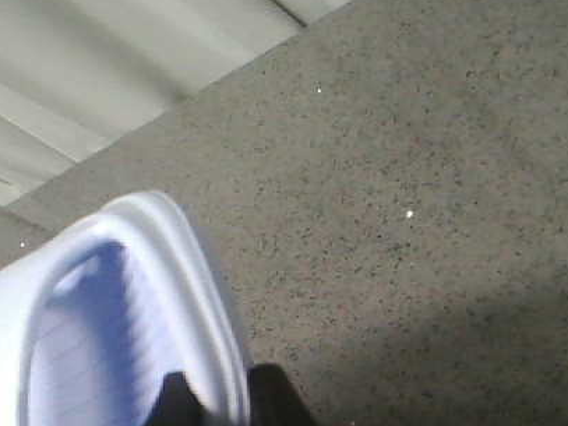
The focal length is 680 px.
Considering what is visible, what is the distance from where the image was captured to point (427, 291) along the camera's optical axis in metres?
0.402

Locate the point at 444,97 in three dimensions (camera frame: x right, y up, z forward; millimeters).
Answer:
(105, 76, 464)

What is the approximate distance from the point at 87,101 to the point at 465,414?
535 mm

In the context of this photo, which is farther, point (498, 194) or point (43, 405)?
point (498, 194)

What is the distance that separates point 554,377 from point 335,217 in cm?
19.1

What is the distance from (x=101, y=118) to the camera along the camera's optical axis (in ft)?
2.474

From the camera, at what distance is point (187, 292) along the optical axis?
11.1 centimetres

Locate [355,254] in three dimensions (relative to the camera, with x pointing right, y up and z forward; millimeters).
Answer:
(46, -28, 452)

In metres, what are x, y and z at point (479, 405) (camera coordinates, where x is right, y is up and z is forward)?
(0.097, -0.096, 0.350)

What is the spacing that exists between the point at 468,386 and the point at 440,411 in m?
0.020

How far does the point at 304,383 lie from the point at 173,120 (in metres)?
0.375

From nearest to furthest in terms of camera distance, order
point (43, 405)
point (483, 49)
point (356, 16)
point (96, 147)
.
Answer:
point (43, 405)
point (483, 49)
point (356, 16)
point (96, 147)

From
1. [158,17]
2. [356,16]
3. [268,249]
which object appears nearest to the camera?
[268,249]

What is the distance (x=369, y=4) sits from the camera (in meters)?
0.570

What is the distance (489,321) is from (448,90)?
0.168 meters

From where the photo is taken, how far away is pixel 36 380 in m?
0.159

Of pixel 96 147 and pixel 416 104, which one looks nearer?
pixel 416 104

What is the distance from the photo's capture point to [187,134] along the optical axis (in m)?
0.684

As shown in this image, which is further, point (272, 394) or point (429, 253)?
point (429, 253)

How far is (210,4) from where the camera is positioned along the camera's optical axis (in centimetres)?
61.0

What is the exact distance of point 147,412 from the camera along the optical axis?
15.0cm

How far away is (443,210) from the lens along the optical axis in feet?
1.383

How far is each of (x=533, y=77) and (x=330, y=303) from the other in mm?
183
